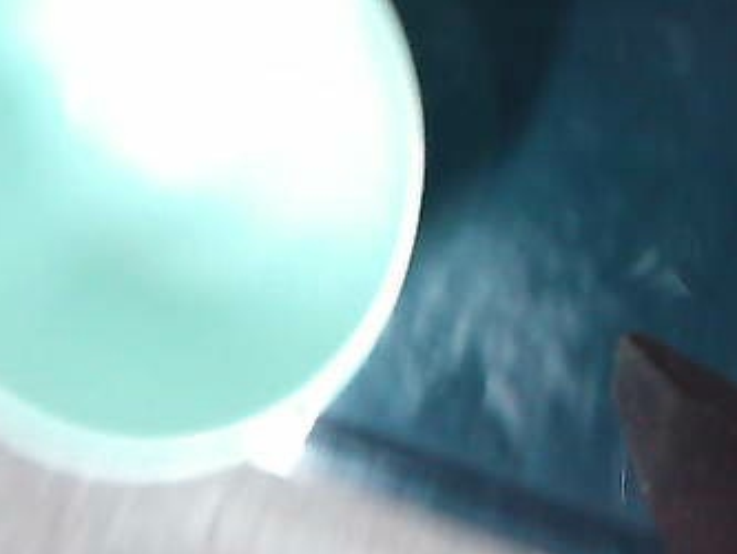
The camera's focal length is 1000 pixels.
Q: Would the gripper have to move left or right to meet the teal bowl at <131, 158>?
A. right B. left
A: B
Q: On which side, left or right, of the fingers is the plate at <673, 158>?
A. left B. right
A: B
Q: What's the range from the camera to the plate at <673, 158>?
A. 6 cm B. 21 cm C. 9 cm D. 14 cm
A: B
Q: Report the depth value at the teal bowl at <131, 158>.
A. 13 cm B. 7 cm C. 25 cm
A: C
